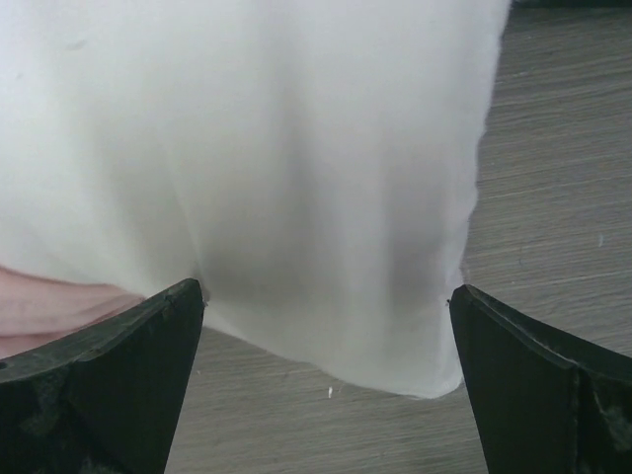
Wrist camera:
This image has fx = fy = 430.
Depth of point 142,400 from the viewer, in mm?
105 mm.
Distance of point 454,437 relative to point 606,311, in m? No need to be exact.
0.15 m.
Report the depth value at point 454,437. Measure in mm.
309 mm.
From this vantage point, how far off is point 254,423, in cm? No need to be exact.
32 cm.
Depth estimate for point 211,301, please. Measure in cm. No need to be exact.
19 cm.
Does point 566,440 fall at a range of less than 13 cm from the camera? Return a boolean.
True
